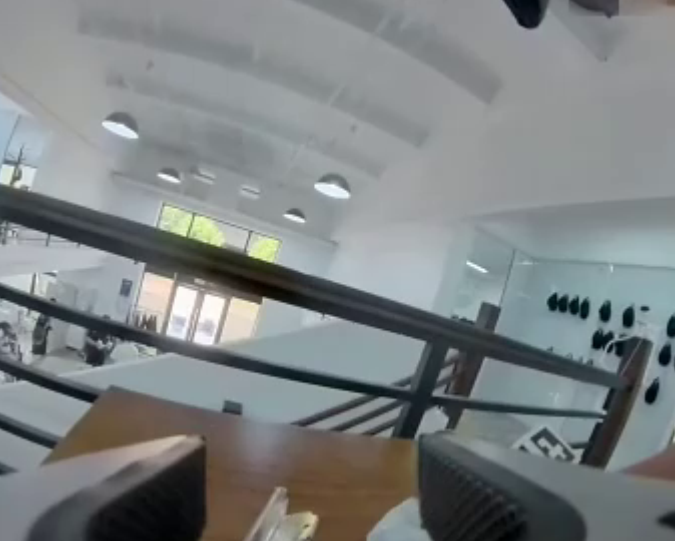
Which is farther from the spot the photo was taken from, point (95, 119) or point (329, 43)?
Point (95, 119)

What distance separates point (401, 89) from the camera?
3.77 m

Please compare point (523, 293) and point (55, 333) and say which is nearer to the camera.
Point (523, 293)

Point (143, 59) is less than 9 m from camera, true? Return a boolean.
True

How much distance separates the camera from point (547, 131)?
2.50 m

